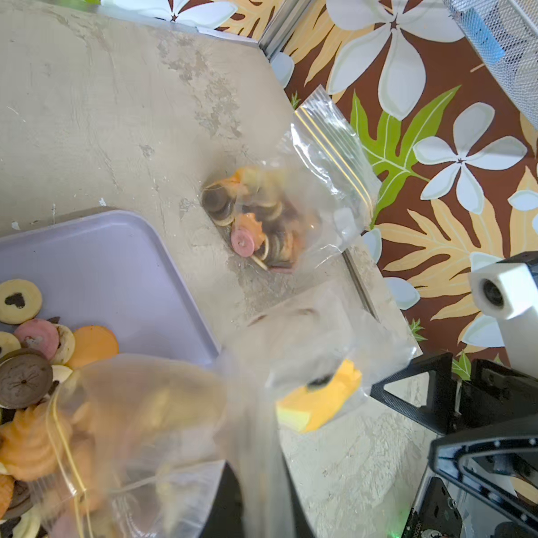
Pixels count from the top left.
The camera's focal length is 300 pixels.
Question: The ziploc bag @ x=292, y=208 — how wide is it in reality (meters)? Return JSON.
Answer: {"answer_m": 0.169}

